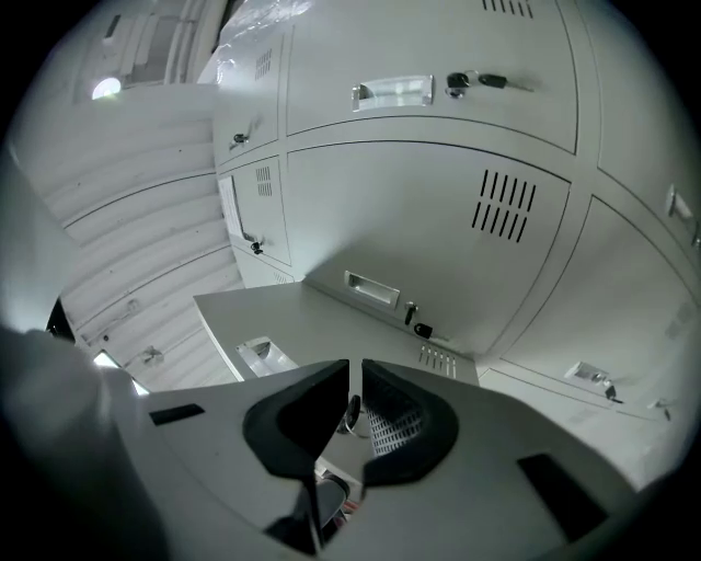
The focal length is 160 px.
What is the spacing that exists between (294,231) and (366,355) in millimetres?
282

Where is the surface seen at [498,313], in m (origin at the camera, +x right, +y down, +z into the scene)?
(0.195, 0.045, 0.178)

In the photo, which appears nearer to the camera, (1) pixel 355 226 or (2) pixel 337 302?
(1) pixel 355 226

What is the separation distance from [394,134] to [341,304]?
0.296 metres

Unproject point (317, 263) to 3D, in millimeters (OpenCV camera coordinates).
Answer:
(-76, -35, 339)

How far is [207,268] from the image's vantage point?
52.21 inches

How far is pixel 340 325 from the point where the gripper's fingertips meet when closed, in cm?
15.9

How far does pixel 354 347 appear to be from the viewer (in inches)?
8.70

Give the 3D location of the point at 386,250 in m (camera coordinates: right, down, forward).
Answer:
(0.047, -0.044, 0.236)

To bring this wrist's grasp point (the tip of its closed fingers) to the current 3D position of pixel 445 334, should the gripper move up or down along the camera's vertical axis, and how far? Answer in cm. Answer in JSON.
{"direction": "down", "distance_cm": 3.5}

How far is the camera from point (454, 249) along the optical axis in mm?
182

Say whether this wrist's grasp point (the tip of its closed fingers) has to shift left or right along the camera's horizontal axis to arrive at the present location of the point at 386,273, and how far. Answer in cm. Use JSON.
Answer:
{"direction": "right", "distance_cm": 5.8}

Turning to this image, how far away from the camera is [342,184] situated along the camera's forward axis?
0.740 feet

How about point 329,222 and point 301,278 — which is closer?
point 329,222

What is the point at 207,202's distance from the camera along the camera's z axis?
112.4 cm

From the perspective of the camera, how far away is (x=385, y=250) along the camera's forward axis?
0.778 feet

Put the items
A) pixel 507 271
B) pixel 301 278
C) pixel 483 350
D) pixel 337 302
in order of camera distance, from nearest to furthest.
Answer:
pixel 507 271 < pixel 483 350 < pixel 337 302 < pixel 301 278

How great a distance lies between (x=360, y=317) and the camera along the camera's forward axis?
0.304 metres

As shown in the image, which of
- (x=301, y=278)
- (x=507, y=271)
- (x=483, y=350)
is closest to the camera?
(x=507, y=271)

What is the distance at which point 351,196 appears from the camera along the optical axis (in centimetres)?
22.7

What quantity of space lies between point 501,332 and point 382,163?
0.282m

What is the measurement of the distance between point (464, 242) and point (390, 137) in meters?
0.155

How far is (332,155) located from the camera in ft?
0.689

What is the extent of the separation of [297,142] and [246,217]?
1.035 ft

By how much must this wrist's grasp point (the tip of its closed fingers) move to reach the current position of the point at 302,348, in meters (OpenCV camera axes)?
(-0.055, 0.031, 0.082)

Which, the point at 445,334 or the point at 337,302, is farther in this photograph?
the point at 337,302

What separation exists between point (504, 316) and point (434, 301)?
0.101 m
